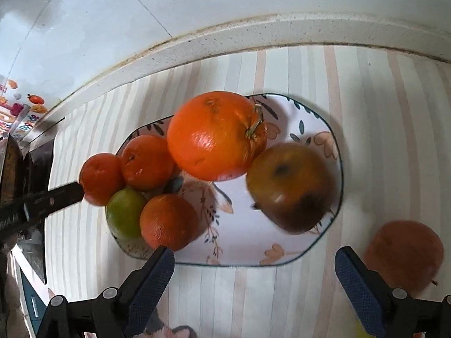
Scanning the photo from the right edge inward, does the green fruit at (125, 212) show up later than the reddish fruit at (403, 255)? Answer: yes
If someone said the reddish fruit at (403, 255) is farther from the camera than the green fruit at (125, 212), would they be wrong or right? Answer: wrong
Suppose something hits the brownish apple on the side opposite the green fruit at (125, 212). Does the brownish apple move left or right in the image? Answer: left
To give the brownish apple more sideways clearance from the reddish fruit at (403, 255), which way should the brownish apple be slid in the image, right or left? Answer: left
